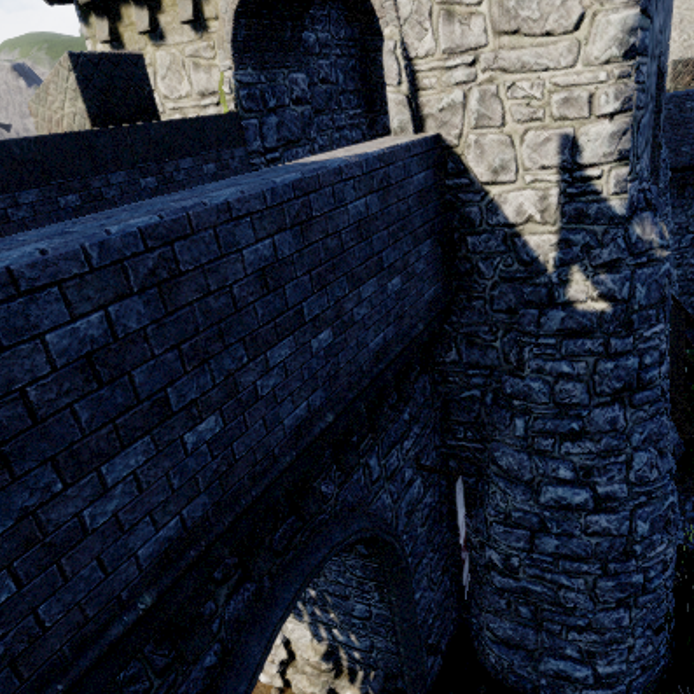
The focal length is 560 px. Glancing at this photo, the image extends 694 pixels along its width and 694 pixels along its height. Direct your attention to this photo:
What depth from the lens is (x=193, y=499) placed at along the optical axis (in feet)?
15.1

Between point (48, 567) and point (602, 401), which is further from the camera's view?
point (602, 401)

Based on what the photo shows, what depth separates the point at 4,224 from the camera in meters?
6.90

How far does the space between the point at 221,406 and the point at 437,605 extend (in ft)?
29.5

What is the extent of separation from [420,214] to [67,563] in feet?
20.6

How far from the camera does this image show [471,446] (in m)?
10.8

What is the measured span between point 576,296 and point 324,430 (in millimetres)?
4701

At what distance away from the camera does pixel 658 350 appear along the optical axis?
28.5 feet

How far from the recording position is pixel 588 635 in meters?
10.2

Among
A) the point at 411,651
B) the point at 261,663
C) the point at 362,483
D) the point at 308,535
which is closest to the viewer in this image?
the point at 261,663

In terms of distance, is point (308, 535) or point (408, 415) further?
point (408, 415)

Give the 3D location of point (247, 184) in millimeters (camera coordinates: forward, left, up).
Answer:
(5314, 882, 1466)

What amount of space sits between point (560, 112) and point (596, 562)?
745 centimetres

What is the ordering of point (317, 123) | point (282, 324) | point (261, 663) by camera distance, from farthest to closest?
point (317, 123) > point (261, 663) > point (282, 324)

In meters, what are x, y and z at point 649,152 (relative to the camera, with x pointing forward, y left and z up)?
(10.03, -5.55, 3.51)

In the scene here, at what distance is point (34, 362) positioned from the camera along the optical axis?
3.46m

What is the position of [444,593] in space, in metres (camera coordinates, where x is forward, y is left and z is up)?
(11.96, -2.21, -5.50)

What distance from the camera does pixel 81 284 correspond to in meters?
3.69

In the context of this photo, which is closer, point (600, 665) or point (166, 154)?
point (166, 154)

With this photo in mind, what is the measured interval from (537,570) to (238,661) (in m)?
6.51

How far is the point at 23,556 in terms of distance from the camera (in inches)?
135

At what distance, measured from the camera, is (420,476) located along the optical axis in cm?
1021

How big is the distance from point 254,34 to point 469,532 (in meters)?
10.2
